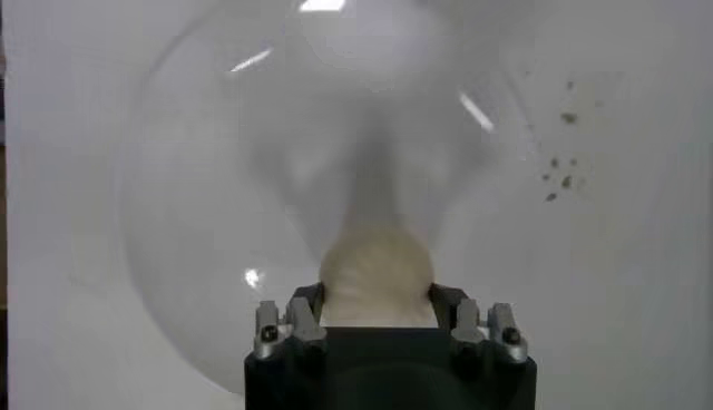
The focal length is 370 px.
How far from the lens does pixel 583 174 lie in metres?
0.323

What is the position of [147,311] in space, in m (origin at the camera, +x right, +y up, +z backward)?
(-0.155, -0.076, -0.263)

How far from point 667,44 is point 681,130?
0.079m

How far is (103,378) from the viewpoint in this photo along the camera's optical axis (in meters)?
0.277

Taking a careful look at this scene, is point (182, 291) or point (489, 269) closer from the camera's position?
point (182, 291)

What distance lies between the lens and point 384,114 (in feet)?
0.957

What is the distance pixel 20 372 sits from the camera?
27.0 cm

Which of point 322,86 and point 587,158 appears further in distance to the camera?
point 587,158

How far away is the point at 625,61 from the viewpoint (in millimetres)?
321

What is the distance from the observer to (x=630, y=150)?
0.325 m

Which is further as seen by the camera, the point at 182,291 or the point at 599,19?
the point at 599,19

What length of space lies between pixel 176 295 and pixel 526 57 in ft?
1.127

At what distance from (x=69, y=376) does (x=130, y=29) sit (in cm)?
26.6

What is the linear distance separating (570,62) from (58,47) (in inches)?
16.18

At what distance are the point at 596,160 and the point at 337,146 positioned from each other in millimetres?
232

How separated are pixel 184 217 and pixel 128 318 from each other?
9.1 centimetres

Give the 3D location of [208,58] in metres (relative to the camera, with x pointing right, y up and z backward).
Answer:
(-0.109, 0.106, -0.260)

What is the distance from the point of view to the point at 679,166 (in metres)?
0.330

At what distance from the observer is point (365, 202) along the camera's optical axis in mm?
296

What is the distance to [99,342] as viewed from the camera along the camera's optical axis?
10.89 inches

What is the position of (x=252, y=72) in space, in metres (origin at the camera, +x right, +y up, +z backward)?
(-0.081, 0.100, -0.271)
